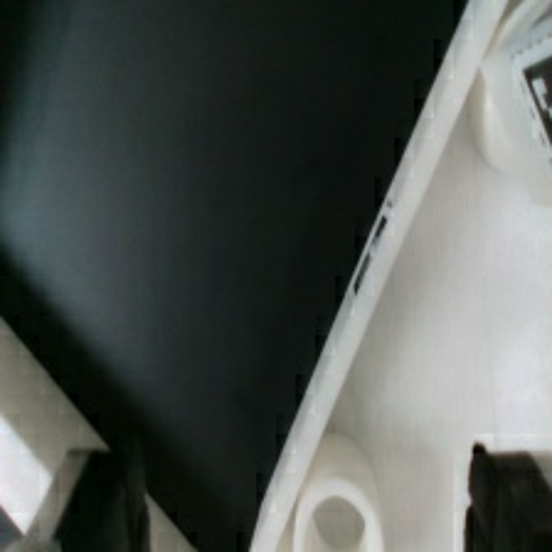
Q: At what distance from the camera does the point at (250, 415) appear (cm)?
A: Approximately 17.5 centimeters
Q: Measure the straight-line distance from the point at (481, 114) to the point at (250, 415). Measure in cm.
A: Approximately 11.4 centimeters
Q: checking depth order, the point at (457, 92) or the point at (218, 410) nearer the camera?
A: The point at (457, 92)
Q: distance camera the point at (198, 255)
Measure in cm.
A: Approximately 17.3 centimeters
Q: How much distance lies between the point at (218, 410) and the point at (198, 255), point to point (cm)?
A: Approximately 4.1 centimeters
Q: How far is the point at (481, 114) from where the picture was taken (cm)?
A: Approximately 13.6 centimeters
